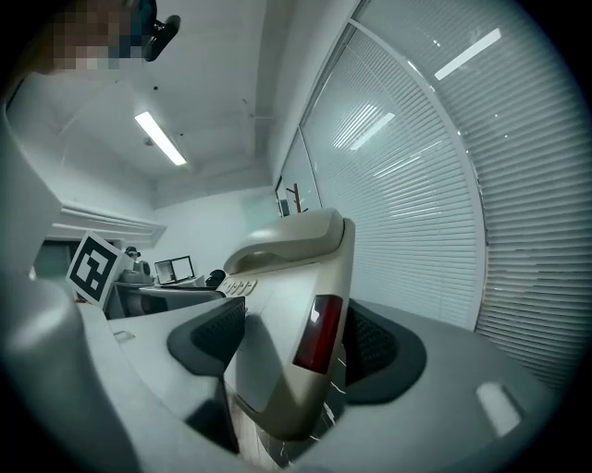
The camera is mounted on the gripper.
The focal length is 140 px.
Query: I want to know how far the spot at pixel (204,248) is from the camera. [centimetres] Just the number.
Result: 287.6
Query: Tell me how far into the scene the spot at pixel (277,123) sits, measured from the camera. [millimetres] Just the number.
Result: 1882
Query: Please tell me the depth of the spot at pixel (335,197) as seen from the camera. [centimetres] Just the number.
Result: 108.5
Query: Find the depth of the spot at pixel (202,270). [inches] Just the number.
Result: 111.9
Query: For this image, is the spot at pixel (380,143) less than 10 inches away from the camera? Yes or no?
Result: no
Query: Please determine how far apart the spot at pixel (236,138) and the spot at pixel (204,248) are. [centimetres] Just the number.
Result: 254.5
